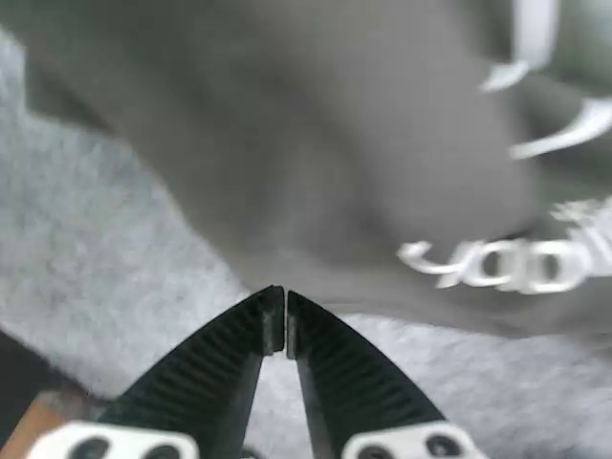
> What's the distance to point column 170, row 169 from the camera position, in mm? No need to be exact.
approx. 147 millimeters
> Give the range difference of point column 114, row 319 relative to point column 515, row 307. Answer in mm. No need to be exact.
approx. 39 millimeters
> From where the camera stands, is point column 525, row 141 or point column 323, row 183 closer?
point column 525, row 141
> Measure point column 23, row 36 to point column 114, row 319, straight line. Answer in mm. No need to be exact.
approx. 126 millimeters
